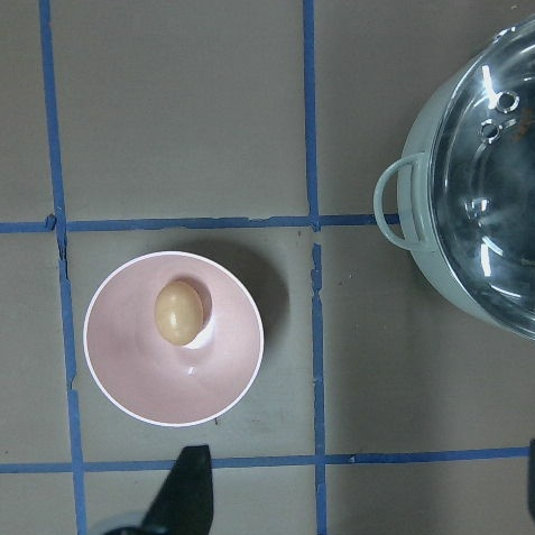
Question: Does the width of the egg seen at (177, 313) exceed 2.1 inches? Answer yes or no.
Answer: No

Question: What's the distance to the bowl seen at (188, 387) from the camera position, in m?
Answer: About 0.474 metres from the camera.

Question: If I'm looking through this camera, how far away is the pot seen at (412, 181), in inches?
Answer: It's about 14.8 inches away.

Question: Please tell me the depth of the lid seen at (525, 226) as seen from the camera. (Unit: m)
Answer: Roughly 0.456 metres from the viewpoint.

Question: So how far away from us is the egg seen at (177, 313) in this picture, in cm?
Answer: Its depth is about 46.0 centimetres.

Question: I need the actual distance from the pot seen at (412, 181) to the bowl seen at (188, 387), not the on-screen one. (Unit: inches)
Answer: It comes to 10.7 inches.

